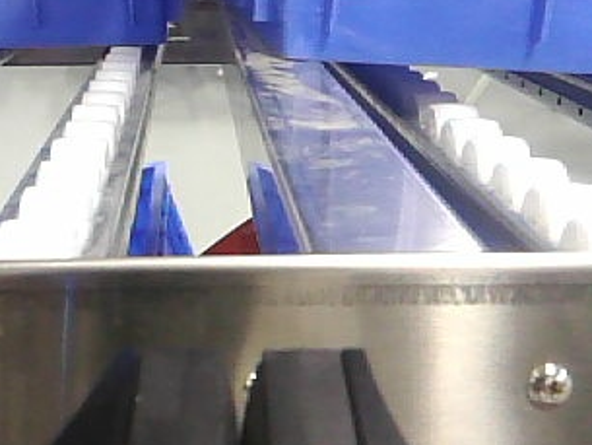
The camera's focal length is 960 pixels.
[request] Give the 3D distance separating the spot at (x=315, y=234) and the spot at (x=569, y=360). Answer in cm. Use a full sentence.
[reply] Measured point to point, the spot at (x=315, y=234) and the spot at (x=569, y=360) are 8.1 centimetres apart.
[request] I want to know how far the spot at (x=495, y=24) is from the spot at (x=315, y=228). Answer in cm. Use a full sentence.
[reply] The estimated distance from the spot at (x=315, y=228) to the spot at (x=495, y=24) is 25.5 centimetres.
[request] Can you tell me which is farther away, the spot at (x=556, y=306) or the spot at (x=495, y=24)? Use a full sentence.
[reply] Seen from the camera, of the spot at (x=556, y=306) and the spot at (x=495, y=24) the further one is the spot at (x=495, y=24).
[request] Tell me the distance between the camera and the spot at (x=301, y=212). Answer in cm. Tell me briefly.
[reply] The spot at (x=301, y=212) is at a depth of 28.5 centimetres.
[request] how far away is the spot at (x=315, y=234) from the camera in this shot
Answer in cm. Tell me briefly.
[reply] The spot at (x=315, y=234) is at a depth of 26.5 centimetres.
